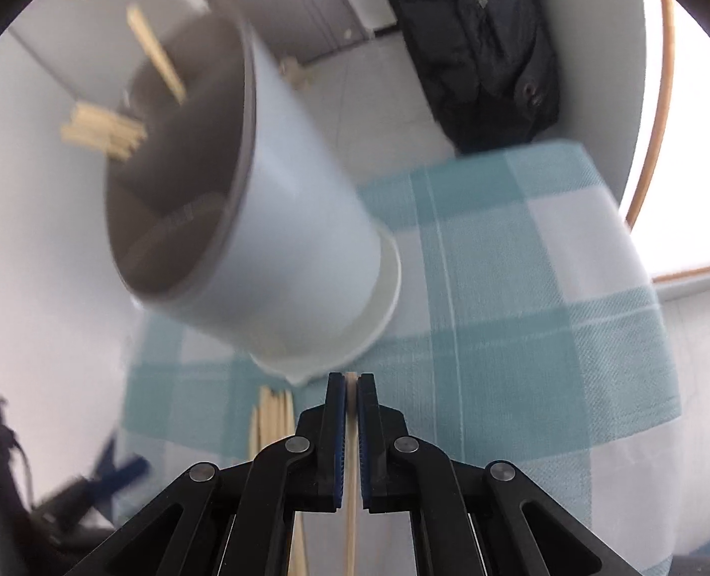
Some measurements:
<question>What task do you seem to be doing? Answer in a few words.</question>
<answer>Putting wooden sticks into a container</answer>
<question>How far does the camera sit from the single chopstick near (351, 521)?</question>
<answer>Its depth is about 12 cm.</answer>
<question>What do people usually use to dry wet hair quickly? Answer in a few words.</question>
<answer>A hair dryer</answer>
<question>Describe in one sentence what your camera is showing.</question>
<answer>A black two-fingered gripper holds a thin wooden stick above a teal and white checked cloth, with more sticks lying on the cloth and a tilted-looking white container with a grey inside holding a few others.</answer>
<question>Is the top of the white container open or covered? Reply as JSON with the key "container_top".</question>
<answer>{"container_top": "open"}</answer>
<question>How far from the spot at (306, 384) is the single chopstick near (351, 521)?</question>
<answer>8 cm or so.</answer>
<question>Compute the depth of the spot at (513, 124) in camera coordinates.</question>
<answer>I'd estimate 29 cm.</answer>
